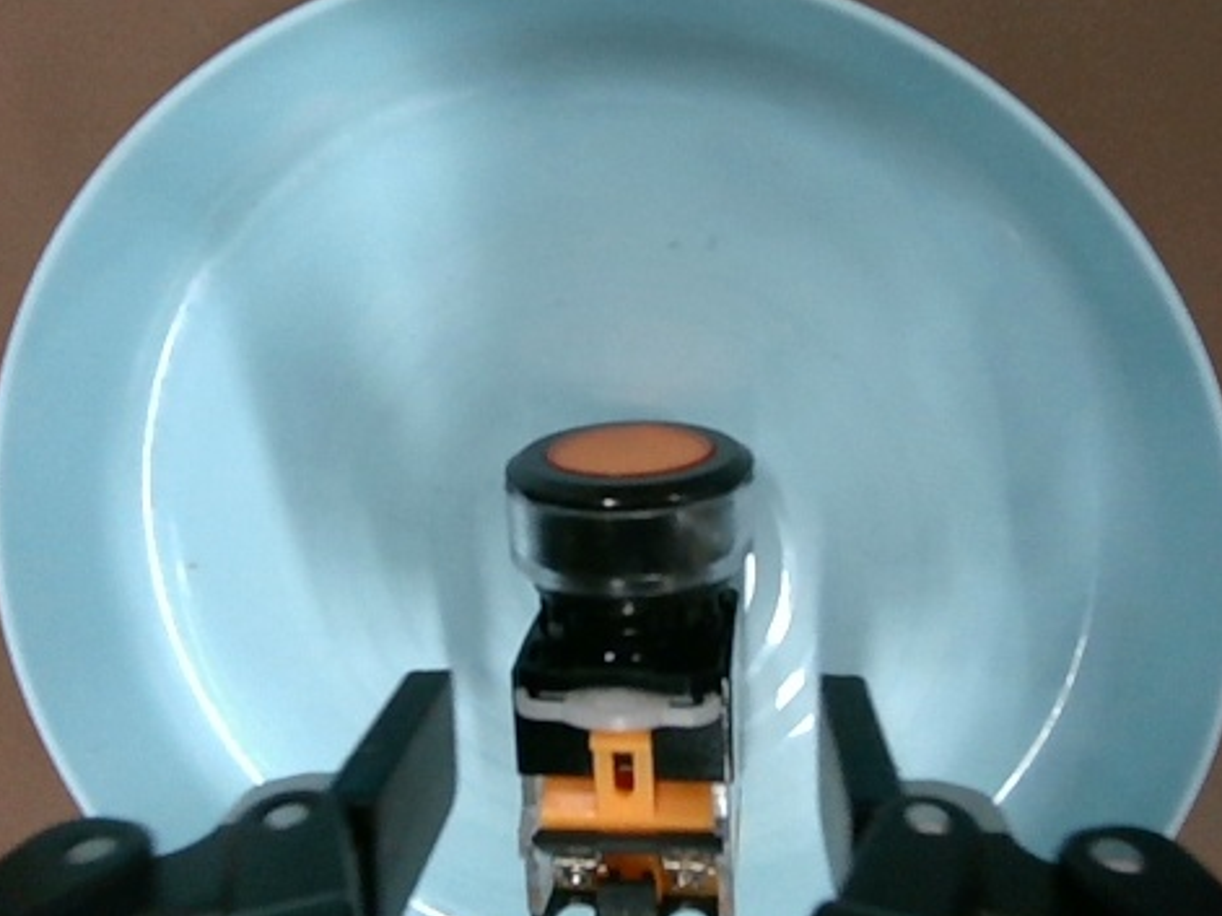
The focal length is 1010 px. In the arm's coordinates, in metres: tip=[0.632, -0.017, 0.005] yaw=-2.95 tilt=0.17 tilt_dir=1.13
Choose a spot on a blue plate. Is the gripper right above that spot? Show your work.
Blue plate: at (494, 198)
Going straight down, the gripper lands at: (632, 757)
Error right in the picture ≈ -0.017 m
Error up in the picture ≈ 0.090 m
Picture right, in the arm's axes = (cos(yaw), sin(yaw)) = (cos(-2.95), sin(-2.95)) = (-0.982, -0.190)
Picture up, in the arm's axes = (-sin(yaw), cos(yaw)) = (0.190, -0.982)
Move = error right × picture right + error up × picture up = -0.017 × (-0.982, -0.190) + 0.090 × (0.190, -0.982) = (0.034, -0.085) m
Target = tip + move = (0.632, -0.017) + (0.034, -0.085) = (0.666, -0.102) m
Length of the move = √(0.034² + (-0.085)²) = 0.092 m
Lined up (within 0.02 m)? 0.092 ≥ 0.02, so no
